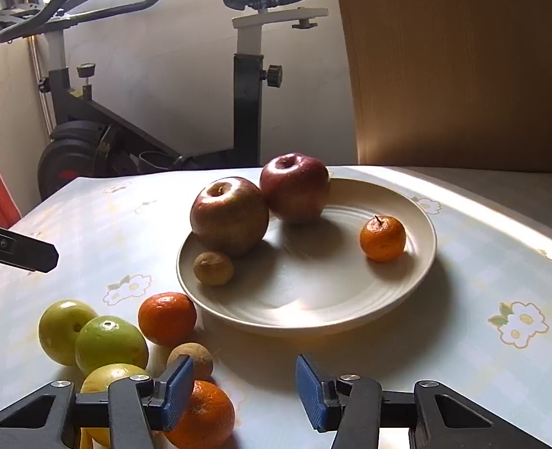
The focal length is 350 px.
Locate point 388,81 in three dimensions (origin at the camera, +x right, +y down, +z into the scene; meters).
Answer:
(0.143, -0.183, 0.415)

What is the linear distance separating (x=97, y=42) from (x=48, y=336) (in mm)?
1266

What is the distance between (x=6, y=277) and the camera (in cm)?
34.6

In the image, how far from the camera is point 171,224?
37.9cm

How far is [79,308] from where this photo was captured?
212 mm

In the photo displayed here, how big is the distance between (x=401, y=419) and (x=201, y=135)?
1210 mm

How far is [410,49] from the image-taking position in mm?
384

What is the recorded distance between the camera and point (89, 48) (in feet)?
3.61

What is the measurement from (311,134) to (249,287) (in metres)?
0.91

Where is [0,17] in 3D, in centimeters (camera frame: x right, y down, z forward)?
(-77.1, -66.1, 68.7)

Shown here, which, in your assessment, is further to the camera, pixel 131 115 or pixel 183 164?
pixel 131 115

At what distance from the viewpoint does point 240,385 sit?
19.1 cm

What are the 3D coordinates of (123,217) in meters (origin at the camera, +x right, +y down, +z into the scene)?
(-0.189, -0.012, 0.420)

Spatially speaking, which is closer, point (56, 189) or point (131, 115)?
point (56, 189)

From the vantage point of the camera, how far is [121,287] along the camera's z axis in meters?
0.29

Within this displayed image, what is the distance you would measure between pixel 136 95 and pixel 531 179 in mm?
1217

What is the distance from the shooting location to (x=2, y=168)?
1.03 meters

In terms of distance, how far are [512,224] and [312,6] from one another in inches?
24.96

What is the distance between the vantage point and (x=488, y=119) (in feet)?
1.30

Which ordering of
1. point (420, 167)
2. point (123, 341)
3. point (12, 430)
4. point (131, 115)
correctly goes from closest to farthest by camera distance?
1. point (12, 430)
2. point (123, 341)
3. point (420, 167)
4. point (131, 115)

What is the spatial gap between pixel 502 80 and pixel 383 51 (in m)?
0.16

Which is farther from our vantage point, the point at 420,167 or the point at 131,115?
the point at 131,115

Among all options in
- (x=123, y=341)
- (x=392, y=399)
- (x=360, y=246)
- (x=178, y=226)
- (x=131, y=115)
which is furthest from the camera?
(x=131, y=115)
